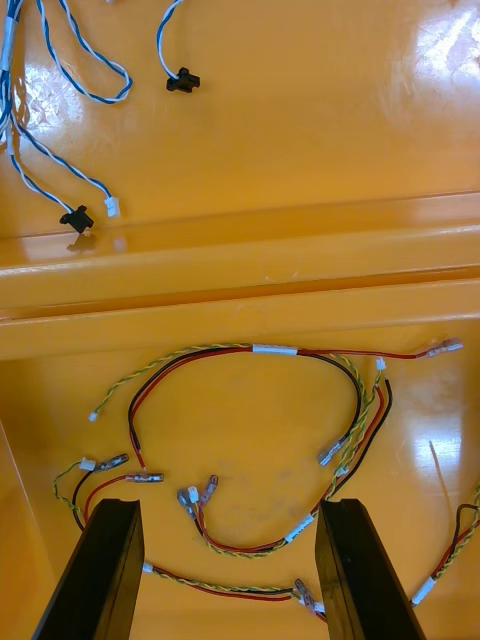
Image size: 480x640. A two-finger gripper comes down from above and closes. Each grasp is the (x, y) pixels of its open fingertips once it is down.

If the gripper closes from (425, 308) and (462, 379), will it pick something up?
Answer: Yes

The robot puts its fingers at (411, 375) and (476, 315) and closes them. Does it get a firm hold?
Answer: No

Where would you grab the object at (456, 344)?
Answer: [[433, 326], [450, 365]]

